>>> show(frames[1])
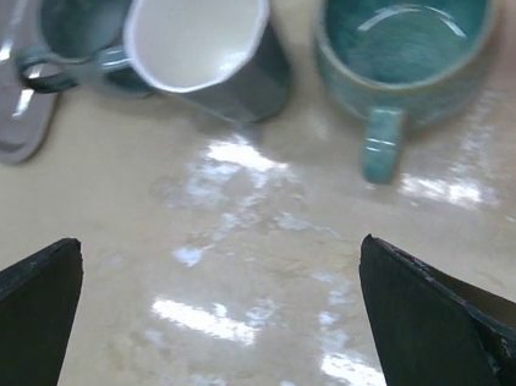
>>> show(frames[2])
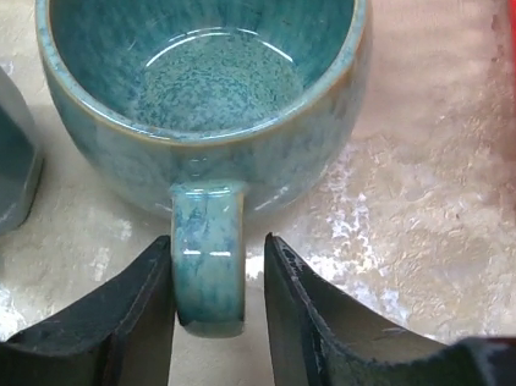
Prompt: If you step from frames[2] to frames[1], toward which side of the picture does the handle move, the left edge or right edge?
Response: right edge

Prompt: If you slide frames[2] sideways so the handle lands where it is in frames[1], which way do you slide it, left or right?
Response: right

